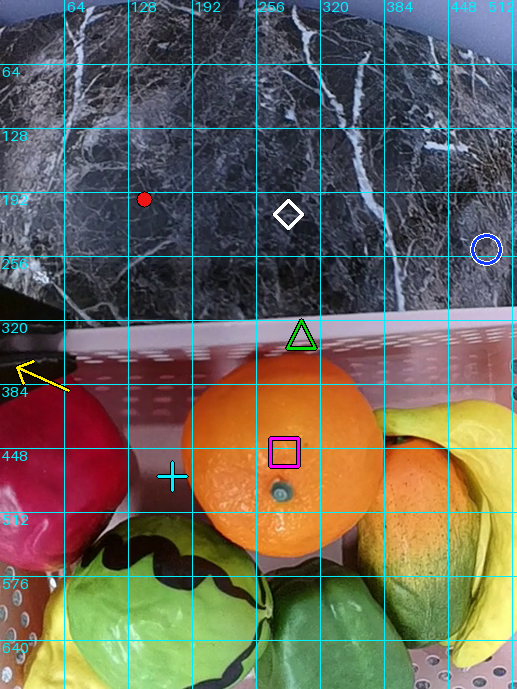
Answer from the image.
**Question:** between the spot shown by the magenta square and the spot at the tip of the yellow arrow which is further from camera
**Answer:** the spot shown by the magenta square

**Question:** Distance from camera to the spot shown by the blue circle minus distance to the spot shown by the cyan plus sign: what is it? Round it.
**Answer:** ~5 centimeters

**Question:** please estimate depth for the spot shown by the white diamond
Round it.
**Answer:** ~18 centimeters

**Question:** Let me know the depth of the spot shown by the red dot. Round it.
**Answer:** ~18 centimeters

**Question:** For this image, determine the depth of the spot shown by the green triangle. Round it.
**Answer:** ~9 centimeters

